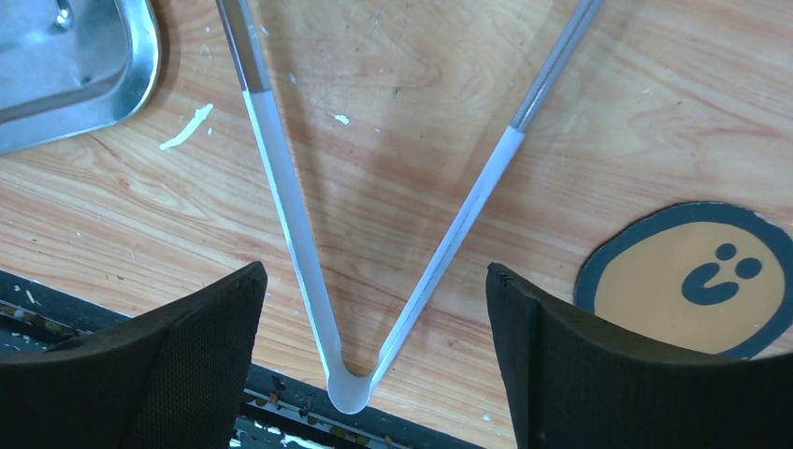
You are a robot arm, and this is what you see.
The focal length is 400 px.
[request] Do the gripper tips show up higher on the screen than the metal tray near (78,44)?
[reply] No.
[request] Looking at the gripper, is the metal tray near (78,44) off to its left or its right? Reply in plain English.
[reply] Left!
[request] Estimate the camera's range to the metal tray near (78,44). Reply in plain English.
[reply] The camera is 6.8 inches from the metal tray near (78,44).
